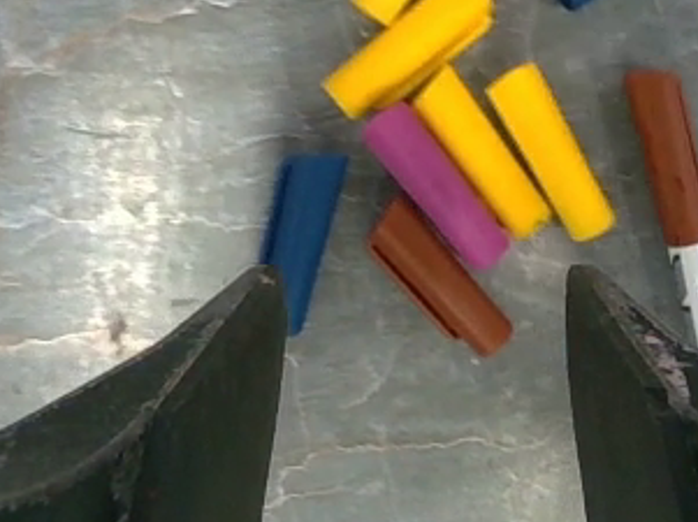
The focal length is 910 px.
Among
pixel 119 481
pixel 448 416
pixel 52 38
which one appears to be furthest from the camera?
pixel 448 416

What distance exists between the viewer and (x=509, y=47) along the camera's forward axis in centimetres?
20.2

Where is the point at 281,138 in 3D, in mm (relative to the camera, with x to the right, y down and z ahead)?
(-15, -28, 205)

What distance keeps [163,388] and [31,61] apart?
0.416 feet

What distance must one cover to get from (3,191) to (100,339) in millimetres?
39

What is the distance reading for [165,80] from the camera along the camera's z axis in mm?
201

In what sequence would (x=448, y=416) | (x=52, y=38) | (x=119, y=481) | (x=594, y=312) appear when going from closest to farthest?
1. (x=119, y=481)
2. (x=594, y=312)
3. (x=52, y=38)
4. (x=448, y=416)

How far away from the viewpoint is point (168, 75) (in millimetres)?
201

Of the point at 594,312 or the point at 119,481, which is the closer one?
the point at 119,481

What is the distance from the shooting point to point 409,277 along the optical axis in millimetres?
204

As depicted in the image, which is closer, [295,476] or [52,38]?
[52,38]

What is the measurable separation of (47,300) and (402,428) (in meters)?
0.09

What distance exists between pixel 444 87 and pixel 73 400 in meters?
0.12

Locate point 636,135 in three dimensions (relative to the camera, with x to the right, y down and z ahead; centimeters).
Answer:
(6.8, -2.9, 20.7)

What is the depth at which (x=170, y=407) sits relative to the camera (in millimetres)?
93

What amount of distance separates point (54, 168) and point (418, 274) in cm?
8.4

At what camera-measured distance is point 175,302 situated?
212 mm

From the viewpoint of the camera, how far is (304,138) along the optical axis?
20.5cm

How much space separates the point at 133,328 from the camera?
21.3cm

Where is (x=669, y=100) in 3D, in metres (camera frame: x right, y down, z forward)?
(0.072, -0.036, 0.196)

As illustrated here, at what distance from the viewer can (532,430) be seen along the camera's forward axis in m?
0.22

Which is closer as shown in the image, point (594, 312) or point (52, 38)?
point (594, 312)

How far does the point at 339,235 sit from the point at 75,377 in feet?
0.22
